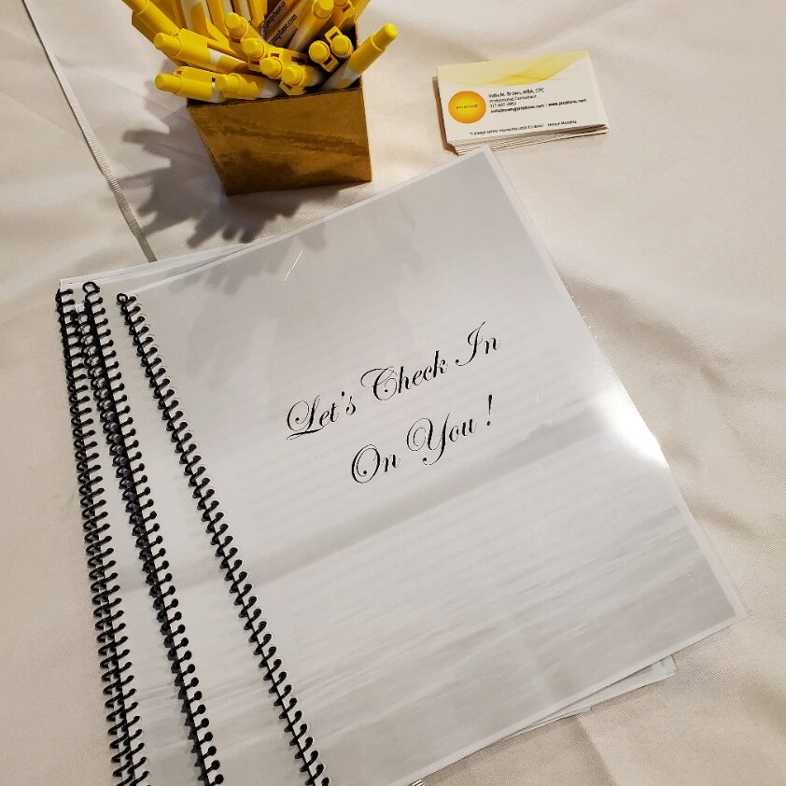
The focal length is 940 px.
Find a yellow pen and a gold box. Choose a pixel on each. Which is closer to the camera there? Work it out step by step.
Yellow pen: at (197, 52), depth ≈ 42.5 cm
Gold box: at (286, 141), depth ≈ 48.0 cm
Compare the depths: 42.5 < 48.0
Closer: yellow pen
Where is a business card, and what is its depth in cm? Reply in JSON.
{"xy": [519, 100], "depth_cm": 53.5}
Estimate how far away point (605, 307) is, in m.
0.505
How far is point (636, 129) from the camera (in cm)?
53.4
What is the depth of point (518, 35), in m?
0.549
